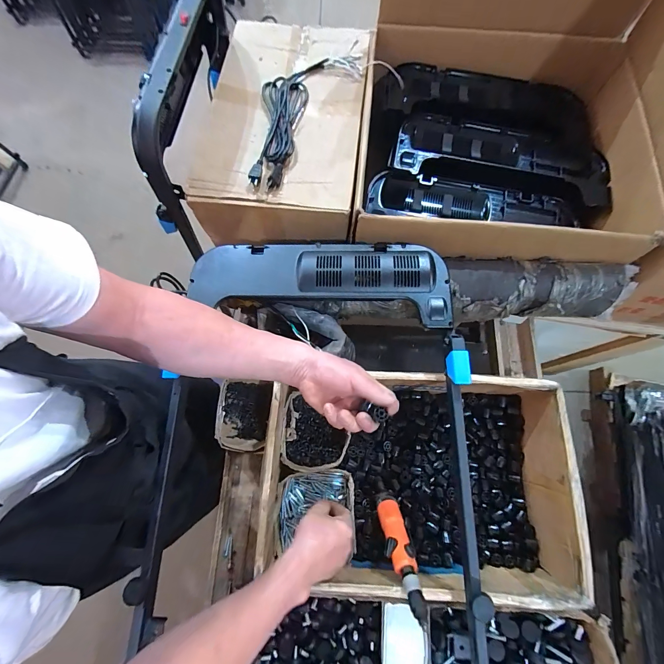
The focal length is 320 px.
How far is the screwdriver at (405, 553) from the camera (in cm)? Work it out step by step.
Edges: (382, 493), (424, 629)
Actual size parallel to the image plane ≈ 23.9 cm
Size in the image = √((424 − 382)² + (629 − 493)²) = 142 px
Depth = focal length × actual size ÷ size in the image = 320 × 23.9 ÷ 142 = 53.9 cm
